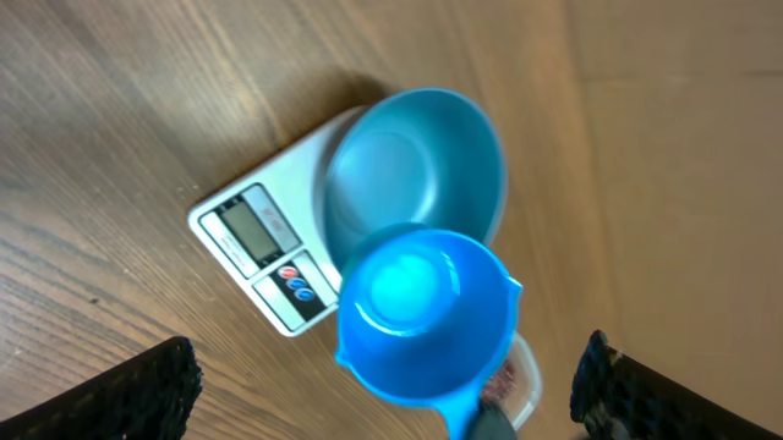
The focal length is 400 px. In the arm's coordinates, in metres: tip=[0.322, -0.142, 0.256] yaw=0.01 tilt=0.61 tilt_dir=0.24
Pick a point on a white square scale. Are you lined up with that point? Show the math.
White square scale: pixel (253, 224)
Going straight down, the gripper lands at: (195, 171)
Gap right in the picture ≈ 0.035 m
Gap up in the picture ≈ -0.043 m
Picture right, in the arm's axes = (cos(yaw), sin(yaw)) = (cos(0.01), sin(0.01)) = (1.000, 0.010)
Picture up, in the arm's axes = (-sin(yaw), cos(yaw)) = (-0.010, 1.000)
Move = gap right · picture right + gap up · picture up = 0.035 · (1.000, 0.010) + (-0.043) · (-0.010, 1.000) = (0.035, -0.043) m
New position = tip + move = (0.322, -0.142) + (0.035, -0.043) = (0.357, -0.185) m
Length of the move = √(0.035² + (-0.043)²) = 0.055 m
Lined up (within 0.02 m)? 0.055 ≥ 0.02, so no
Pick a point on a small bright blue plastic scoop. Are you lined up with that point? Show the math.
Small bright blue plastic scoop: pixel (431, 292)
Going straight down, the gripper lands at: (195, 171)
Gap right in the picture ≈ 0.079 m
Gap up in the picture ≈ -0.040 m
Picture right, in the arm's axes = (cos(yaw), sin(yaw)) = (cos(0.01), sin(0.01)) = (1.000, 0.010)
Picture up, in the arm's axes = (-sin(yaw), cos(yaw)) = (-0.010, 1.000)
Move = gap right · picture right + gap up · picture up = 0.079 · (1.000, 0.010) + (-0.040) · (-0.010, 1.000) = (0.079, -0.039) m
New position = tip + move = (0.322, -0.142) + (0.079, -0.039) = (0.401, -0.181) m
Length of the move = √(0.079² + (-0.039)²) = 0.088 m
Lined up (within 0.02 m)? 0.088 ≥ 0.02, so no
